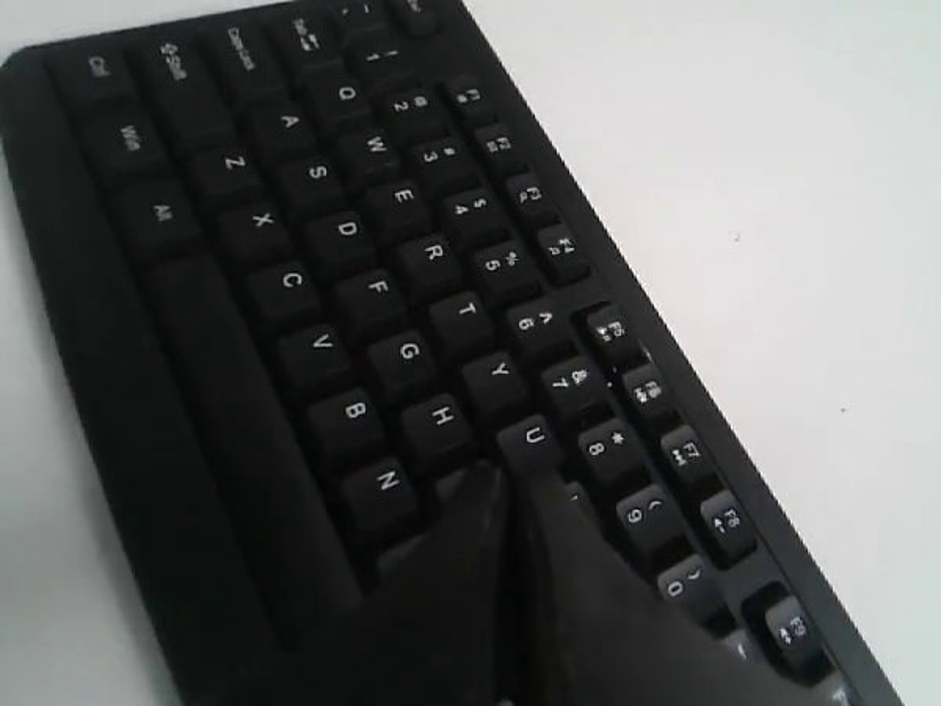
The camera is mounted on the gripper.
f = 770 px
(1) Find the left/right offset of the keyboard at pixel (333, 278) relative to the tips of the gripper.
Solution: 4.4cm left
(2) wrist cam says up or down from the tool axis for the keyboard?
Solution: up
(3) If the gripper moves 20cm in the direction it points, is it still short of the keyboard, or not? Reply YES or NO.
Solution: NO
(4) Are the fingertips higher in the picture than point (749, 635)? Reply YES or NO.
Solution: YES
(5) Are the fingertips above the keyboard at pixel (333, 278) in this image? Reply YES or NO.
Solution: NO
